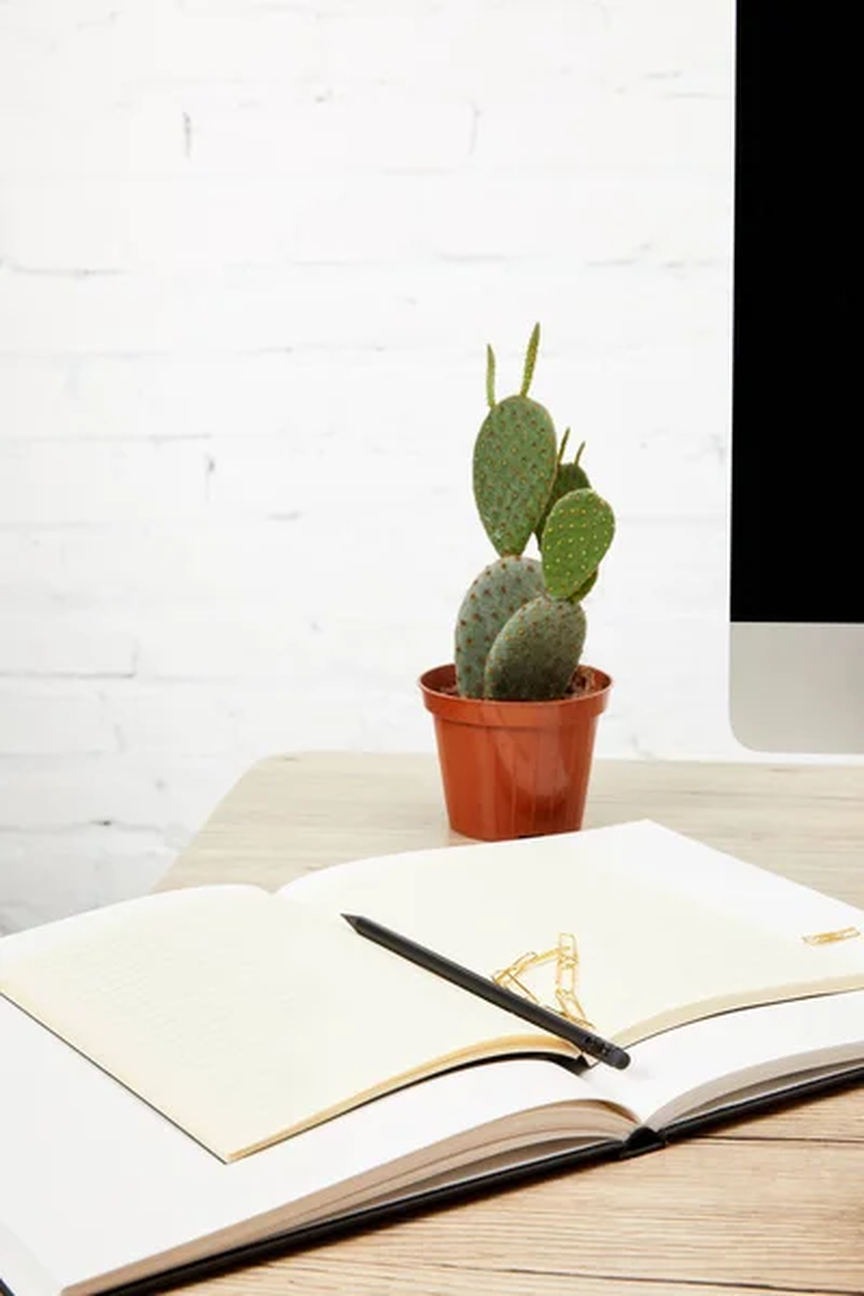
Input: What would the cactus pad at (515, 471) measure tip to tip? Round it.
Output: about 0.1 meters
Input: Do you know how wide the brown plant pot at (515, 757) is? Round it.
Output: about 0.1 meters
Input: What would a ruler say the cactus plant at (525, 588) is, lengthwise? Round it.
Output: about 0.2 meters
Input: How long is the pot rim at (510, 709) in reality? Round it.
Output: about 0.1 meters
Input: So how far away from us is the cactus plant at (525, 588) in this picture? Round it.
Output: about 1.5 meters
Input: distance camera the brown plant pot at (515, 757)
Round it.
Output: about 1.5 meters
